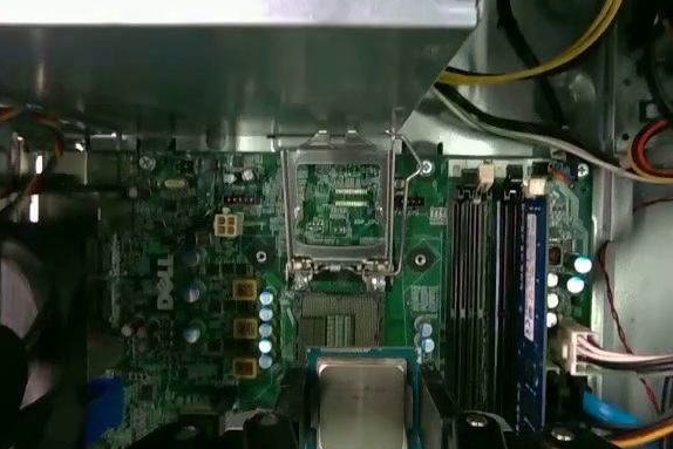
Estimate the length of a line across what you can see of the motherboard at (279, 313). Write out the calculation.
Real span ≈ 23.5 cm
Edge pixels: (97, 313), (589, 313)
Apparent span = 589 - 97 = 492 px
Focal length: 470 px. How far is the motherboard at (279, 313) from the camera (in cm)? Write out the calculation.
Distance = focal length · real span / apparent span = 470 · 23.5 / 492 = 22.4 cm
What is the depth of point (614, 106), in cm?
22.1
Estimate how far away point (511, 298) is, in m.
0.21
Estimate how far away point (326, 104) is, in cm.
14.8
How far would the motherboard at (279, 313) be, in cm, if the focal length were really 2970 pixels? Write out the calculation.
Distance = focal length · real span / apparent span = 2970 · 23.5 / 492 = 141.9 cm
